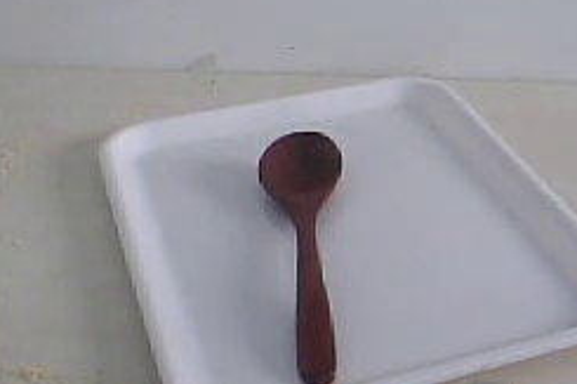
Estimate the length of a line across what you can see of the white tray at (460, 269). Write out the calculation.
Actual size ≈ 19.5 cm
Edges: (136, 293), (547, 188)
Size in the image = √((547 - 136)² + (293 - 188)²) = 424 px
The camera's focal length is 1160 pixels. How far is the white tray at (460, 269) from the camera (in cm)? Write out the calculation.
Distance = focal length × actual size / size in the image = 1160 × 19.5 / 424 = 53.3 cm
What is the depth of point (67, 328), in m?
0.483
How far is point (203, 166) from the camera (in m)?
0.602
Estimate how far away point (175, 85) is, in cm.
69.5
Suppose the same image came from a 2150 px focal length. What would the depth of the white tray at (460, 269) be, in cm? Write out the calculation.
Distance = focal length × actual size / size in the image = 2150 × 19.5 / 424 = 98.9 cm
